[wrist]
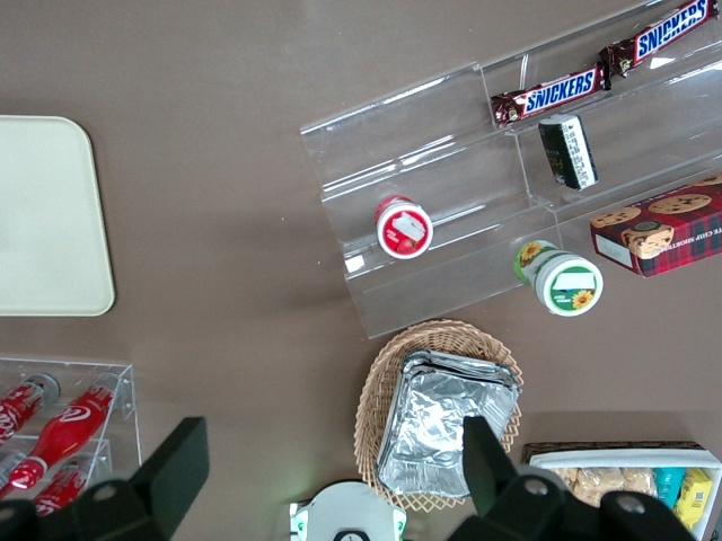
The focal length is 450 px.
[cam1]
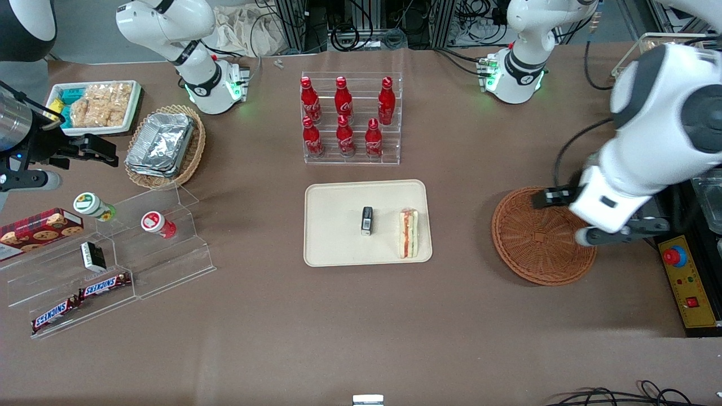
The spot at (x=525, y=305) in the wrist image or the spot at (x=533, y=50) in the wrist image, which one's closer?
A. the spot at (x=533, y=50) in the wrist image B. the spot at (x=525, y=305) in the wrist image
A
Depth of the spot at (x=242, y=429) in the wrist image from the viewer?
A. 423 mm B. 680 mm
B
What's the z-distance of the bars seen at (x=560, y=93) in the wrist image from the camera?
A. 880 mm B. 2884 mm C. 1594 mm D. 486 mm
D
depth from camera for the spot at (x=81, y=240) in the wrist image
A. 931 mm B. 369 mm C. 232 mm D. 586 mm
D
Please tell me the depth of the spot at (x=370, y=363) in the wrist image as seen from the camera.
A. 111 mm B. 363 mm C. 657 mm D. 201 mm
C
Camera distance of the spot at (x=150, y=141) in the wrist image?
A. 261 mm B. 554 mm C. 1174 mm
B
